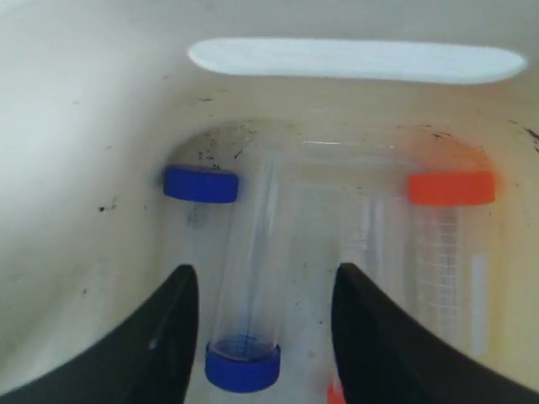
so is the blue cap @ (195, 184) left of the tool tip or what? Yes
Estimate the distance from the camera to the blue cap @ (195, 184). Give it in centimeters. About 18.5 centimetres
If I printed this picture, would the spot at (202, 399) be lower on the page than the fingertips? Yes
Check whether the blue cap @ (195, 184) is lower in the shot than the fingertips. No
